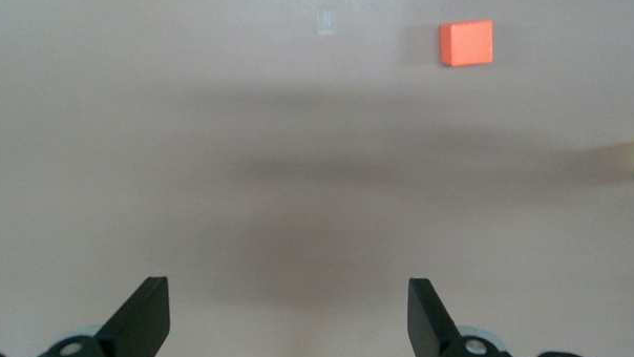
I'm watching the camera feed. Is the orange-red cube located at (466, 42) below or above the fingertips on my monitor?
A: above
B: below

A

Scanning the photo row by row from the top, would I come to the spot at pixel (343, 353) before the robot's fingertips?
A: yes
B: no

B

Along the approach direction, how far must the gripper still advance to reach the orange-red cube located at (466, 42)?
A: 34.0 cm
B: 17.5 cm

A

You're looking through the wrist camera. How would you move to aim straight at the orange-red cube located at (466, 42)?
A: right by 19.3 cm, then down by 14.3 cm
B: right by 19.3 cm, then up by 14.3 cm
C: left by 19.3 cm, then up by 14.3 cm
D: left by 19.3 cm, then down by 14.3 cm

B

